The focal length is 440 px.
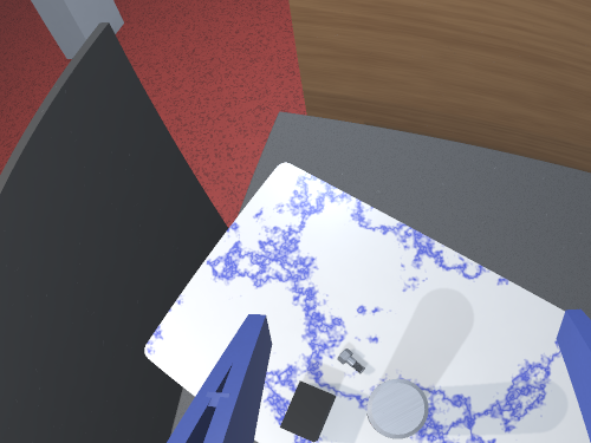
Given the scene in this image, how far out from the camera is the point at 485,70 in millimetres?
607

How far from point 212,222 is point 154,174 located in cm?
32.3

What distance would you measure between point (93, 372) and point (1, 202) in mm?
376

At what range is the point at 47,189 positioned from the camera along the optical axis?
0.561 meters

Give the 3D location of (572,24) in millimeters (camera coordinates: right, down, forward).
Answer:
(363, -276, 467)

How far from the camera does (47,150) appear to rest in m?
0.545

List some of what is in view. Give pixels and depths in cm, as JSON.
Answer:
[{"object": "block", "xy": [307, 411], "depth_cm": 43.5}, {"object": "can", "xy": [397, 409], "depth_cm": 33.7}, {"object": "bolt", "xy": [350, 360], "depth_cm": 47.7}]

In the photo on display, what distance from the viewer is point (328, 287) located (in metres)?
0.533

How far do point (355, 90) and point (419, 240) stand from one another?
1.108 feet

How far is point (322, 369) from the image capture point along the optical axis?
1.609 ft

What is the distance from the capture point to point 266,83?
173.9cm

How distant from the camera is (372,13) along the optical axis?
0.587 meters

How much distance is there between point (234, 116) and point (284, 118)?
1.079 m

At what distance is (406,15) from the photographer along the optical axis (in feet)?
1.871

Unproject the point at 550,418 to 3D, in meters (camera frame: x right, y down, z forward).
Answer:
(0.291, 0.236, 0.416)
